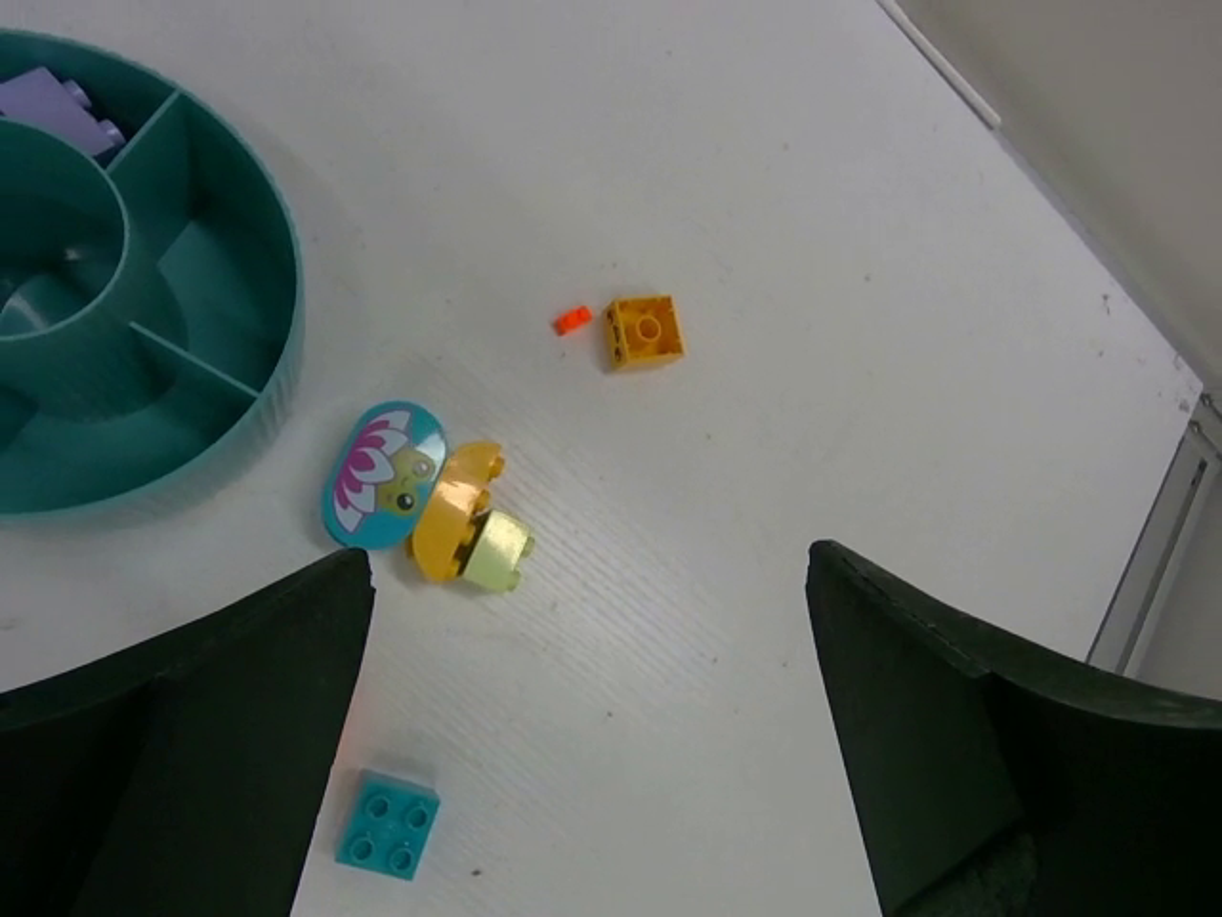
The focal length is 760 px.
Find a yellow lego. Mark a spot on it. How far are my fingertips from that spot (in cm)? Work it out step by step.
Where the fingertips would meet: pixel (588, 561), depth ≈ 14.9 cm
Yellow lego: pixel (642, 325), depth ≈ 37.5 cm
Ahead = object depth − fingertip depth = 37.5 − 14.9 = 22.6 cm
Right of the fingertips ≈ 1.9 cm
Down from the fingertips ≈ -8.8 cm
Total distance = √(ahead² + right² + down²) = √(22.6² + 1.9² + (-8.8)²) = 24.3 cm
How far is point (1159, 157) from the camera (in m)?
0.490
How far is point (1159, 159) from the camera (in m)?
0.491
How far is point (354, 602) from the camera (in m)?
0.139
